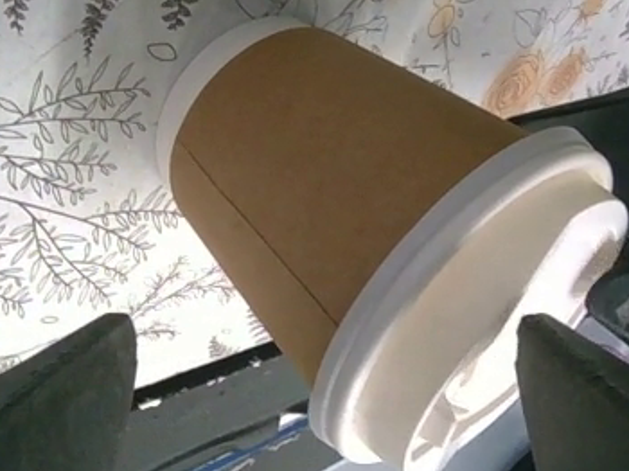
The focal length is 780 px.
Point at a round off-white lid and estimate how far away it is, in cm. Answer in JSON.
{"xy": [502, 256], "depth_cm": 14.3}
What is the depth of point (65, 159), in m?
0.188
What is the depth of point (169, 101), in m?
0.198
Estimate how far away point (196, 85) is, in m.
0.195
